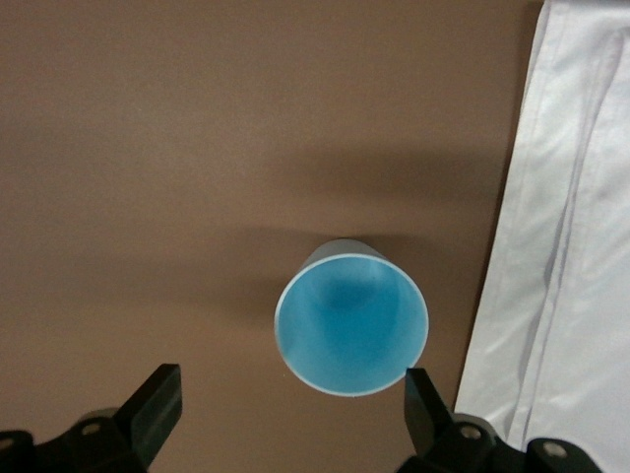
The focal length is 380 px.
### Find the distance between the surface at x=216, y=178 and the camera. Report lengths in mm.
Roughly 260 mm

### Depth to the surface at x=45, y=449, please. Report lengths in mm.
Roughly 103 mm

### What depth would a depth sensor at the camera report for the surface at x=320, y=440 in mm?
Roughly 301 mm

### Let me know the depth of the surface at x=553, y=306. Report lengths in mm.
Roughly 270 mm

